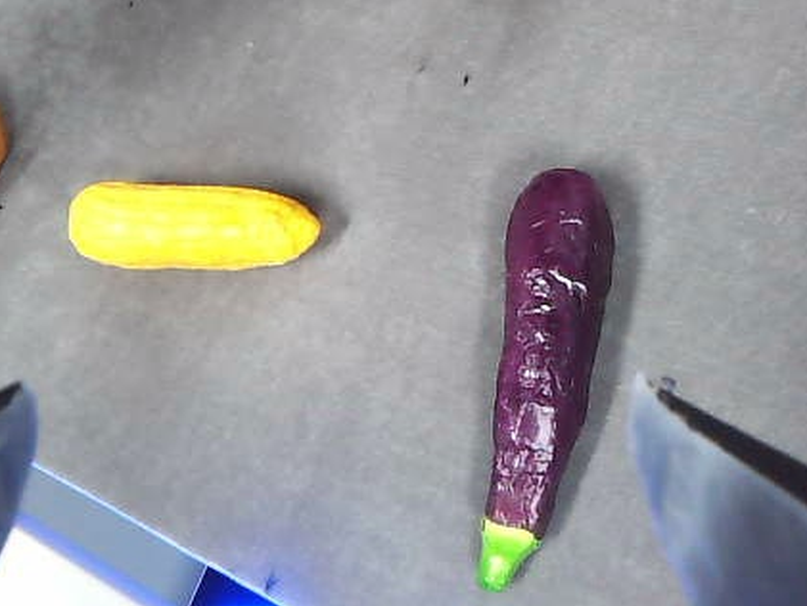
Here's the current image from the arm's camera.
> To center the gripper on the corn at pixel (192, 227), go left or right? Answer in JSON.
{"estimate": "left"}
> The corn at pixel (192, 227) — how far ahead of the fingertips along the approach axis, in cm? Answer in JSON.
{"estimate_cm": 26.1}
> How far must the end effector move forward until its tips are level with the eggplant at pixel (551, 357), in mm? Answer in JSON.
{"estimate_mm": 175}
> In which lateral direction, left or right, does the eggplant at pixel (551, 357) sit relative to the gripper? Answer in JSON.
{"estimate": "right"}
